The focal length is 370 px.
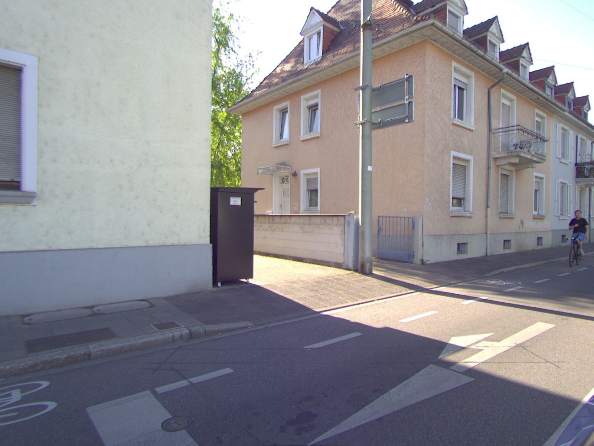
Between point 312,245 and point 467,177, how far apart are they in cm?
718

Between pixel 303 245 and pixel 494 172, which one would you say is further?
pixel 494 172

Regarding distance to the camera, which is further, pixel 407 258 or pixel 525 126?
pixel 525 126

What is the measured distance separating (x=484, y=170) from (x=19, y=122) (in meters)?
14.8

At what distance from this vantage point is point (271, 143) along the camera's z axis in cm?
1871

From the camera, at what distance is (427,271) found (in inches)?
403

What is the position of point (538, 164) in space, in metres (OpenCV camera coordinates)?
(12.22, -2.87, 18.45)

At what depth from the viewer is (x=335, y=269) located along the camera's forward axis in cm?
961

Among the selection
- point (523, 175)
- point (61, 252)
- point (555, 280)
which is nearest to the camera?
point (61, 252)

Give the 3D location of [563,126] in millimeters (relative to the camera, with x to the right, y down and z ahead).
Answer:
(15351, -5352, 20929)

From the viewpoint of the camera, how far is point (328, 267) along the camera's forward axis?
32.7 feet

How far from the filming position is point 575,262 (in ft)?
44.6

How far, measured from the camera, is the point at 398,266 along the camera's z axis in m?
10.9

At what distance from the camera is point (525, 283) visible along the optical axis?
9.02m

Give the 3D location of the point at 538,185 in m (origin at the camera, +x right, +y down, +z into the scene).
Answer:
(12.70, -1.88, 19.16)

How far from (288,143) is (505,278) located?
11.1 meters

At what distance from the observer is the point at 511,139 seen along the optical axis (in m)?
14.9

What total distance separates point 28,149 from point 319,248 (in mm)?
7403

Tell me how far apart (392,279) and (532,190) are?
1324 centimetres

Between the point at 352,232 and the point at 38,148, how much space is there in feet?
23.1

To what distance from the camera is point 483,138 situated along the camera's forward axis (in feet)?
47.9

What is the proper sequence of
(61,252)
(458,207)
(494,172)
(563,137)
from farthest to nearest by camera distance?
(563,137), (494,172), (458,207), (61,252)
